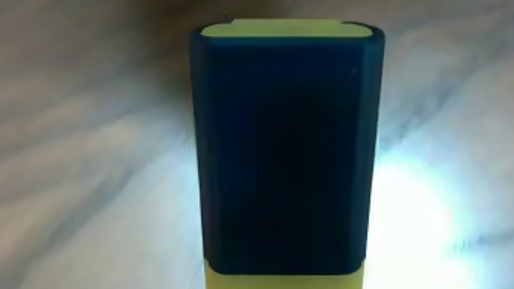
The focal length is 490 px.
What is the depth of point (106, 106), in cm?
12.5
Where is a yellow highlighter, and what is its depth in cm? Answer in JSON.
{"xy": [284, 71], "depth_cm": 6.1}
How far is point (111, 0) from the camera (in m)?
0.114
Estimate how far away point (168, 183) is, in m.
0.134
